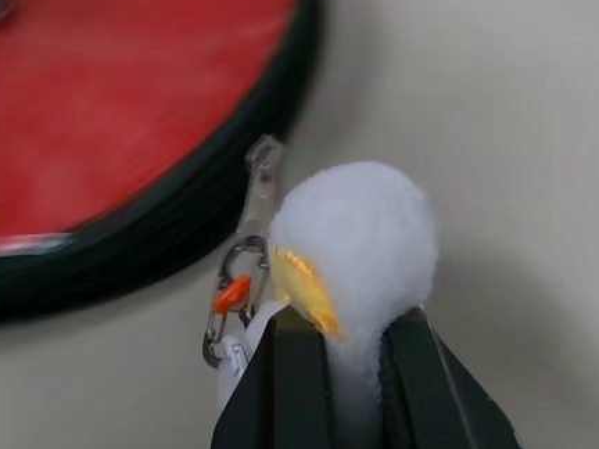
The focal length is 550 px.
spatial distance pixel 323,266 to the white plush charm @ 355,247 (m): 0.005
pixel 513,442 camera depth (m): 0.063
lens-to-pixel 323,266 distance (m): 0.076
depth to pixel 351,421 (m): 0.072
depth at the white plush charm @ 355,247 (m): 0.076
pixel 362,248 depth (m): 0.076
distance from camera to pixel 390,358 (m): 0.069
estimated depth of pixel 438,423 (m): 0.061
